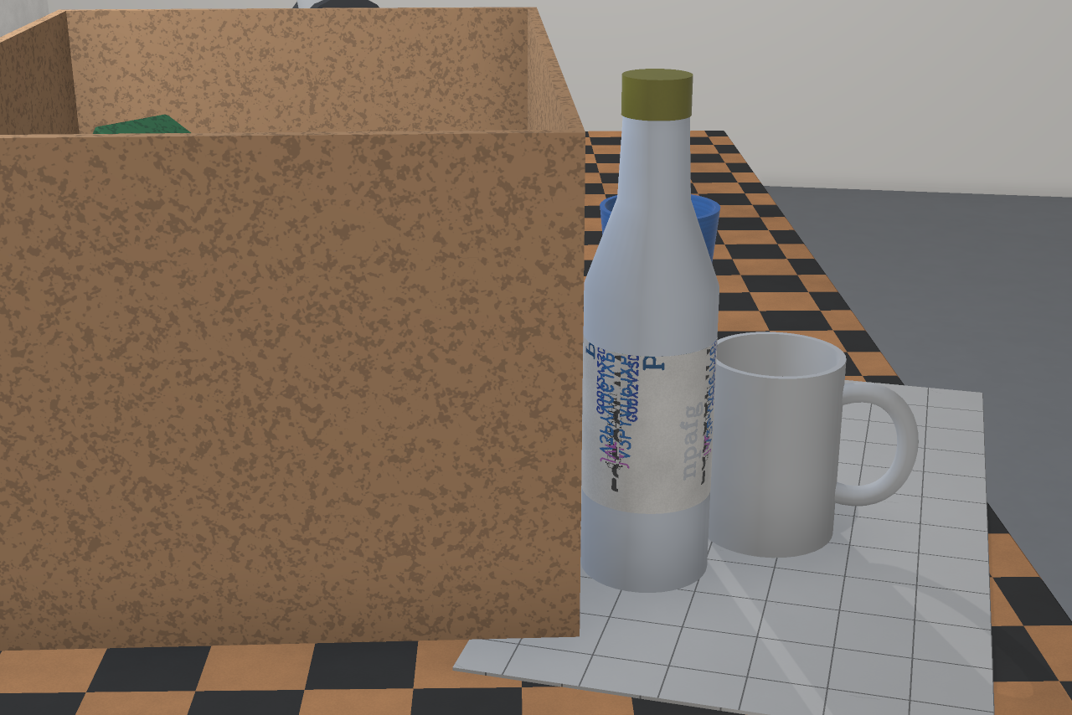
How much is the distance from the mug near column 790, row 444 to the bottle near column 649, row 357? Approximately 3.7 in.
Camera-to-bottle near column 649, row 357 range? Approximately 24.9 in.
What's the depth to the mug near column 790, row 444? Approximately 26.9 in.
